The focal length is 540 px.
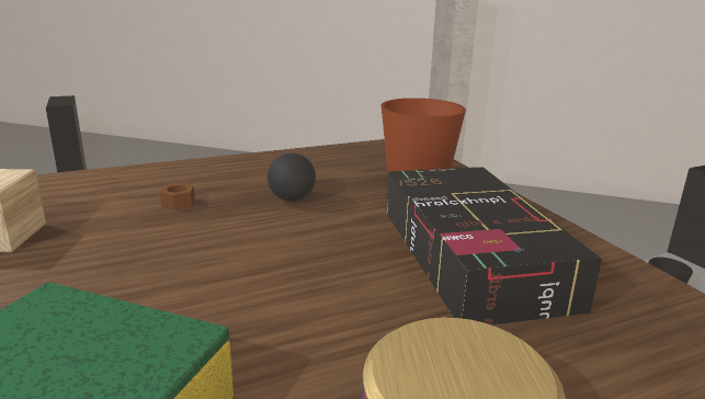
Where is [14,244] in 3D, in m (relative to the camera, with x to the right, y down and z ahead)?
(-0.240, 0.032, 0.392)

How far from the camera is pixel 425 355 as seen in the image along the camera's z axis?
241 mm

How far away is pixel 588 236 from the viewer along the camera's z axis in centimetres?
43.5

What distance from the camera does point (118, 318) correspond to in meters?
0.253

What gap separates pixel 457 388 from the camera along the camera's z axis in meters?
0.222

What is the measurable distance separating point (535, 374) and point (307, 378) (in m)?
0.112

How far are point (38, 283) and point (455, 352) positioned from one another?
0.892 feet

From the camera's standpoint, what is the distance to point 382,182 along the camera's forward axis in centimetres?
53.7

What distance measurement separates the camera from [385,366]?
0.234m

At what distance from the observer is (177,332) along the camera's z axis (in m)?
0.245

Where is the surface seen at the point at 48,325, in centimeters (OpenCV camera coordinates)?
(-13.6, 5.6, 24.8)

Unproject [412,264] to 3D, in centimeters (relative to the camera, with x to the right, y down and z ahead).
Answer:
(4.3, 4.6, 38.6)

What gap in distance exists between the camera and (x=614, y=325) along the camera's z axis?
0.324m

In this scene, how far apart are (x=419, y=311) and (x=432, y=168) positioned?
0.587 ft

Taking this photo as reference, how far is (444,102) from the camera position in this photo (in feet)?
1.687

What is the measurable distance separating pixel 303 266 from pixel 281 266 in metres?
0.015
